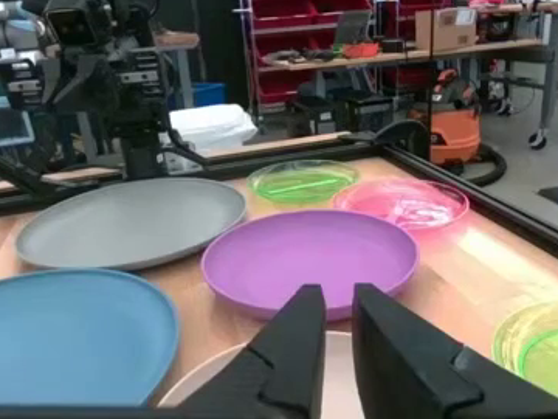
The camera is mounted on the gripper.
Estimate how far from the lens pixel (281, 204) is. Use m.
0.628 meters
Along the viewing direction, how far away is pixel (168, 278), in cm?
48.1 centimeters
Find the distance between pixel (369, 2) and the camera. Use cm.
455.3 centimeters
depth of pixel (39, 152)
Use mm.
2553 millimeters
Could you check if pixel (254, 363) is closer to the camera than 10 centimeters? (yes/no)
yes
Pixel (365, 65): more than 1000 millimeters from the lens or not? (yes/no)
yes
